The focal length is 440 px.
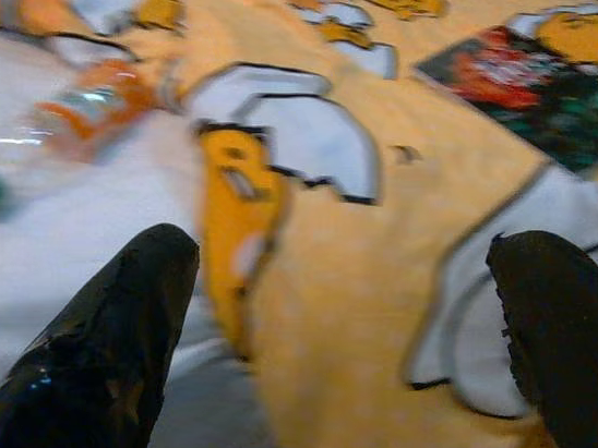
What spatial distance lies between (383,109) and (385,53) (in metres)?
0.154

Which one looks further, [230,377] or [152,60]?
[152,60]

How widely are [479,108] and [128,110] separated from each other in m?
0.323

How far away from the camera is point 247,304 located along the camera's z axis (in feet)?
1.015

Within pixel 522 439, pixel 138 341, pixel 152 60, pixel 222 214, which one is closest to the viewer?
pixel 138 341

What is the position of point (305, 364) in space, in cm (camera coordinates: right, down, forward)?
(0.4, 9.4, 30.3)

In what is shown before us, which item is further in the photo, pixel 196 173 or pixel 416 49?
pixel 416 49

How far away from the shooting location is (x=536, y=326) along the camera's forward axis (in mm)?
82

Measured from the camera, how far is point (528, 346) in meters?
0.085

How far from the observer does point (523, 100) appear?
0.413m

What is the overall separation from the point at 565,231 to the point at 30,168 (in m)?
0.427

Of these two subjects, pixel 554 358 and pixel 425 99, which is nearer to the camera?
pixel 554 358

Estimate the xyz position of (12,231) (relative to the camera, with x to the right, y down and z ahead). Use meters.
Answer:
(-0.216, 0.006, 0.344)

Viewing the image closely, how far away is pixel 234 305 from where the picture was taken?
314mm

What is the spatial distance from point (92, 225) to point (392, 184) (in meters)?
0.229

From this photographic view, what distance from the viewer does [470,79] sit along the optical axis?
0.437 m

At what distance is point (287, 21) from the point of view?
18.05 inches

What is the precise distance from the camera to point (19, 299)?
31.4 cm

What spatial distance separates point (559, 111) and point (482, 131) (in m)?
0.090

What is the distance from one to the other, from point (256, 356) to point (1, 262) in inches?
7.68

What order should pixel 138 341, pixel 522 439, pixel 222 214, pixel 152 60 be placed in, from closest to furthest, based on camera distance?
pixel 138 341
pixel 222 214
pixel 522 439
pixel 152 60

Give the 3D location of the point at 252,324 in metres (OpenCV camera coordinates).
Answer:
(-0.032, 0.069, 0.311)

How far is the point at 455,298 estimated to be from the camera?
12.22 inches
